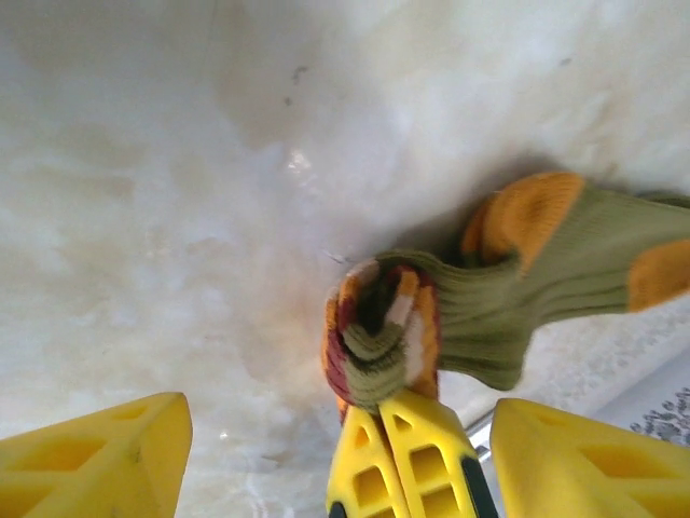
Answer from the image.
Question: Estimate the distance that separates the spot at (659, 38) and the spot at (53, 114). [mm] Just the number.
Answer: 163

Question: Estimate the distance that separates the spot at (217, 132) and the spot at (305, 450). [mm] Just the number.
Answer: 182

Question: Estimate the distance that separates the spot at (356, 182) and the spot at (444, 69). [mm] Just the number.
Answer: 34

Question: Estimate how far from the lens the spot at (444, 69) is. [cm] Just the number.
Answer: 10.1

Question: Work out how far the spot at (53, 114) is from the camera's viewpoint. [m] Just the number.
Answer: 0.071

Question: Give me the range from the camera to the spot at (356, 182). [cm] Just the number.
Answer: 11.2

